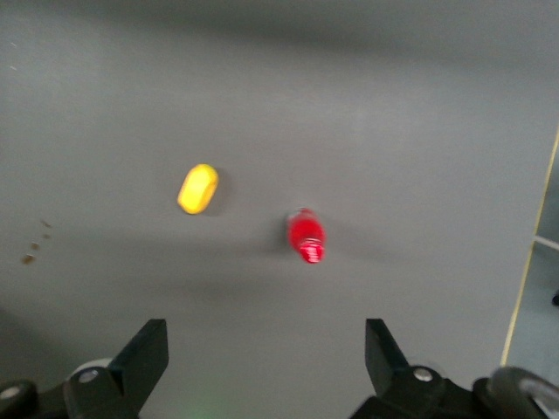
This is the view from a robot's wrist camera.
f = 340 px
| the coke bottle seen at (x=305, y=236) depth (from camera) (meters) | 0.433 |
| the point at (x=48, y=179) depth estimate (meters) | 0.557 |
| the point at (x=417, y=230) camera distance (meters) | 0.600 |
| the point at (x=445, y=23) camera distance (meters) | 0.544 |
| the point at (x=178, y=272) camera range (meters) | 0.593 |
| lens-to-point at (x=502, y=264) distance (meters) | 0.619 |
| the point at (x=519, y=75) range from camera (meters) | 0.563 |
